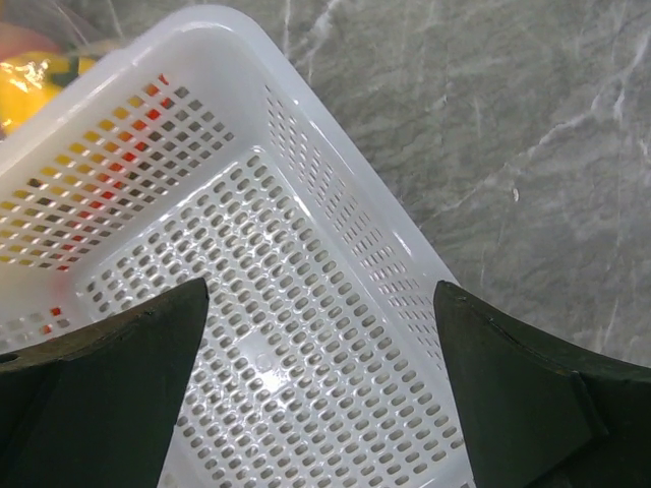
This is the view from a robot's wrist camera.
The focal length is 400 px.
From the viewpoint of this photo, the spot at (486, 305) is 4.6 inches away.
The camera is separated from the spot at (383, 343) by 11.1 inches.
Of the spot at (153, 131) and the spot at (603, 113), the one with the larger depth is the spot at (603, 113).
From the lens, the spot at (123, 143) is about 9.0 inches away.
The real-world distance between the spot at (383, 343) and the spot at (603, 113) is approximately 8.7 inches.
The estimated depth of the spot at (114, 167) from the camera is 9.6 inches.
The straight-line distance between the spot at (17, 210) and the spot at (123, 143) is 2.8 inches.
The camera's distance to the spot at (17, 210) comes out to 8.8 inches.
